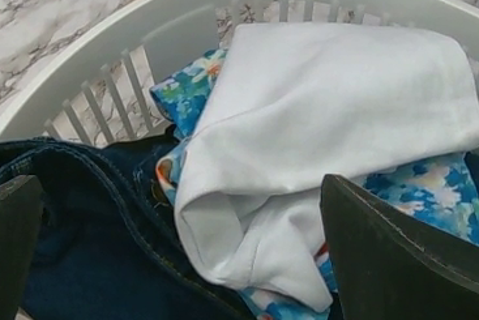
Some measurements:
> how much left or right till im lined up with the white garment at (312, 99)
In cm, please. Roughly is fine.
right: 8 cm
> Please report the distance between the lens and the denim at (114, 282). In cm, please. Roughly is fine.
32 cm
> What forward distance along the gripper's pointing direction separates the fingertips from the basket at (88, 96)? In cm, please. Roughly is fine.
20 cm
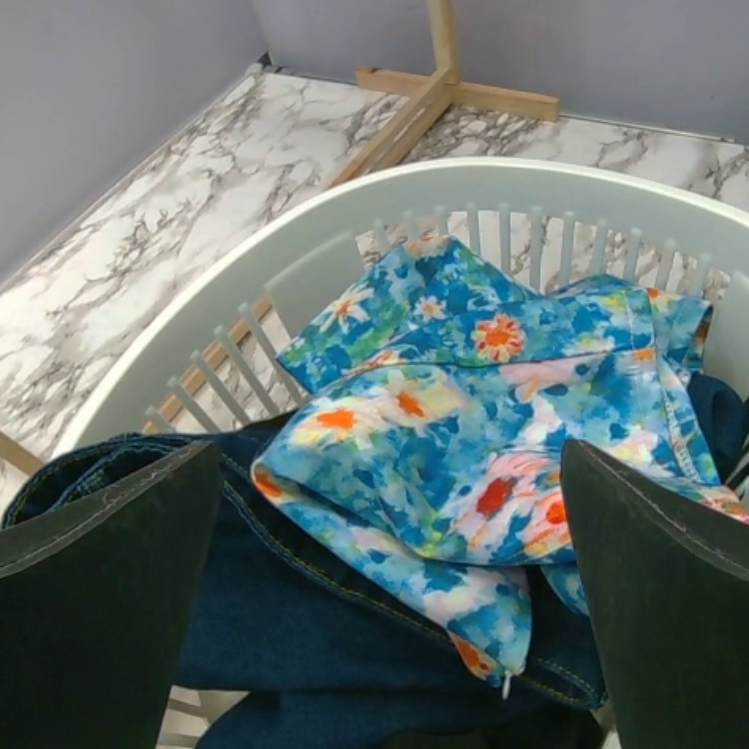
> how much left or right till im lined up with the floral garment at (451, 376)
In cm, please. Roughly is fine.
right: 3 cm
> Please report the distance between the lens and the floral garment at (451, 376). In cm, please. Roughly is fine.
32 cm
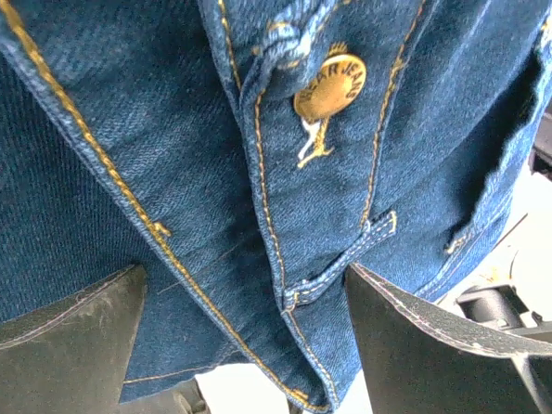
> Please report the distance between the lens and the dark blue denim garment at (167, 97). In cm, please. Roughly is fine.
9 cm
